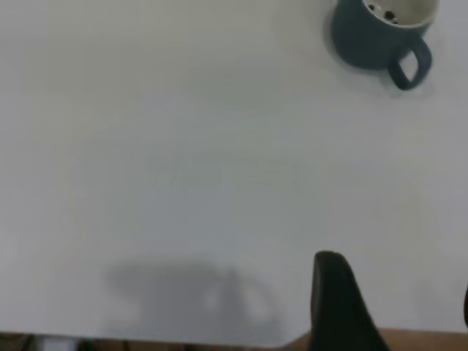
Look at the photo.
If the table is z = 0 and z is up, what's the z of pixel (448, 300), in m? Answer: Its height is 0.000 metres.
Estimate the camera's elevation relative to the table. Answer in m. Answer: The camera is at 0.447 metres.
